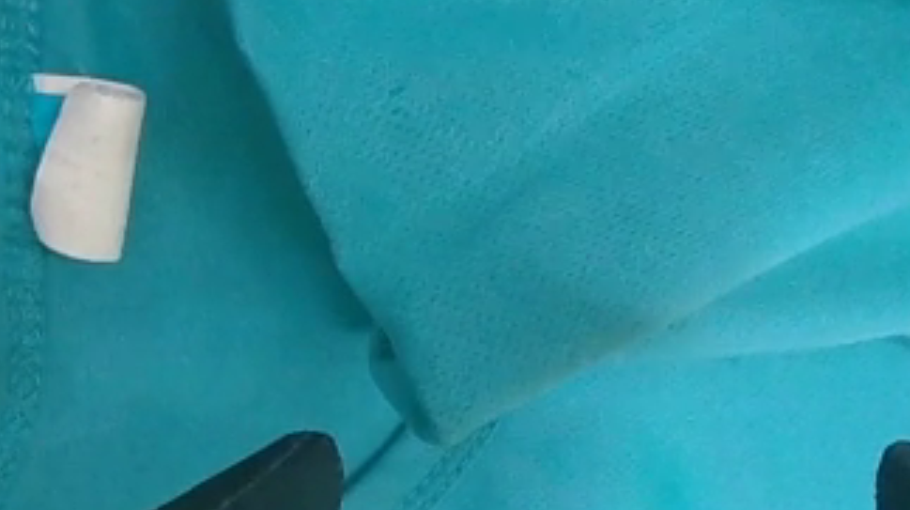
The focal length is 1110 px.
**Sideways, where's the teal cloth at x=708, y=74 compared to the fingertips? (in millimetres) Just the number. Count right as positive.**
16

**Sideways, where's the small white label at x=88, y=159 compared to the fingertips? (in millimetres) Just the number. Use signs: + is right.**
-68

**From the tips of the fingers, how far forward along the approach axis is the teal cloth at x=708, y=74? (in millimetres) Just the number.**
57

